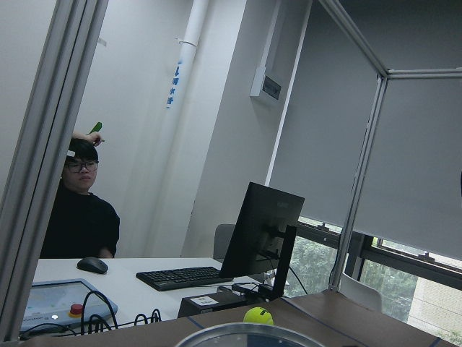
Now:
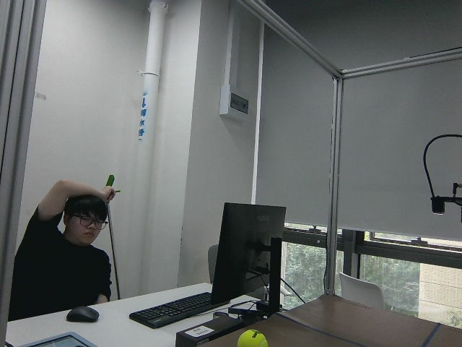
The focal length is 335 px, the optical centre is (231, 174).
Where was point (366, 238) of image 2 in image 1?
[373, 245]
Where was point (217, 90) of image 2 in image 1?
[252, 70]
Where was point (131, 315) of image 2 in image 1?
[138, 274]
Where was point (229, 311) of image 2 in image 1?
[233, 288]
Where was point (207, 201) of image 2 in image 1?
[223, 179]
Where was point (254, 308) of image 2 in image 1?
[256, 290]
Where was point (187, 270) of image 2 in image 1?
[192, 242]
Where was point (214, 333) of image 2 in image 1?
[218, 305]
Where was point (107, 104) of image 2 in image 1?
[141, 67]
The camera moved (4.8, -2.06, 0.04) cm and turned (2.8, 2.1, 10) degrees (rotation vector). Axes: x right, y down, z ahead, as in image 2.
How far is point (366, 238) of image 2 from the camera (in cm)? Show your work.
Match in image 1: (373, 245)
Lens distortion: small
Without the rotation = (373, 245) rotated by (-2.8, -2.1, -10) degrees = (372, 236)
Parallax in x = 372 − 366 = 6 px, too small to triangulate
Depth by eye ≈ 268.5 cm
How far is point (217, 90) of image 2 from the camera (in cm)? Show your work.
Match in image 1: (252, 70)
Lens distortion: small
Without the rotation = (252, 70) rotated by (-2.8, -2.1, -10) degrees = (223, 87)
Parallax in x = 223 − 217 = 6 px, too small to triangulate
Depth by eye ≈ 273.8 cm
